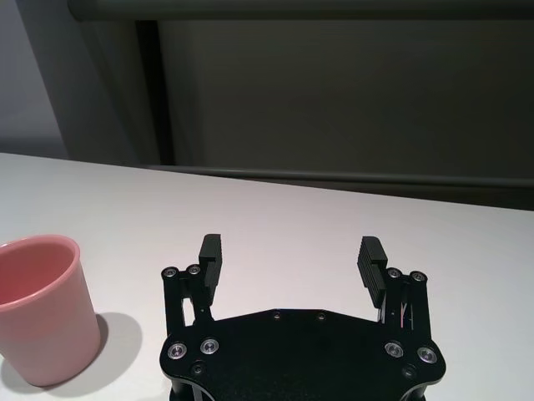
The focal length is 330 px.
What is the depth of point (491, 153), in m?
0.901
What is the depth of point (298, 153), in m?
0.960
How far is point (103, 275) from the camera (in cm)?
31.6
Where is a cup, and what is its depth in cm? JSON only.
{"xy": [48, 326], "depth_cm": 19.7}
